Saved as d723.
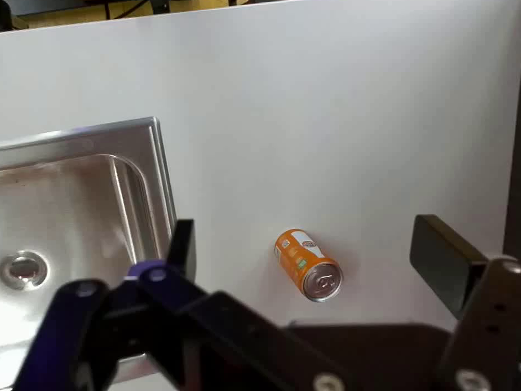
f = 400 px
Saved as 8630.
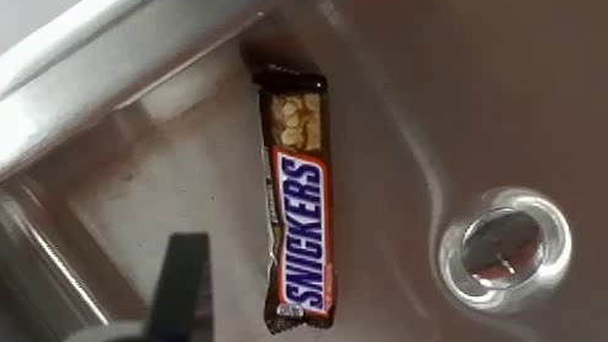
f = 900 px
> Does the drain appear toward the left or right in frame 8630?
Right.
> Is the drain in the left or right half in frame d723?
Left.
